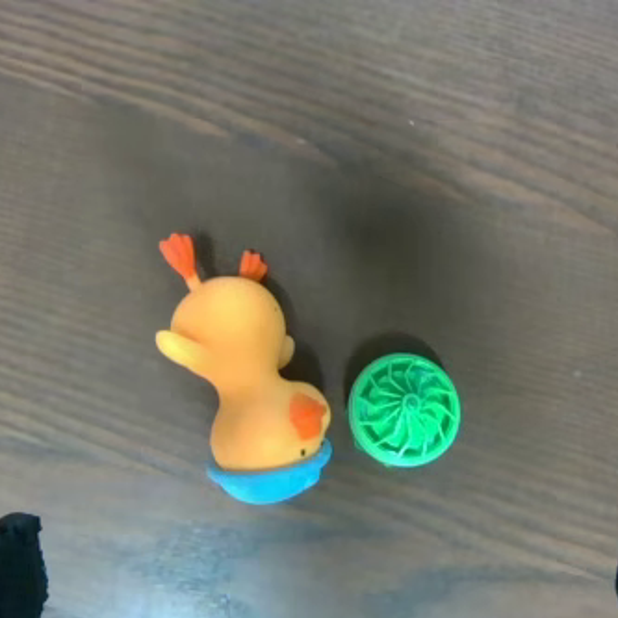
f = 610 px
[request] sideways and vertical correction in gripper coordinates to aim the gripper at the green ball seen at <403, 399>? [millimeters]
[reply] right: 36 mm, down: 72 mm
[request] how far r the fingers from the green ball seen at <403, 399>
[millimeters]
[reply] roughly 178 mm
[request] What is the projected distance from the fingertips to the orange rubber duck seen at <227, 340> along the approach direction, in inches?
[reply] roughly 6.2 in
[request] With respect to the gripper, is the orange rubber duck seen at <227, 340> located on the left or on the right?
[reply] left
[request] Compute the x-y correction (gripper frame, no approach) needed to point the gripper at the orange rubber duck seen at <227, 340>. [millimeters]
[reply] left: 40 mm, down: 43 mm
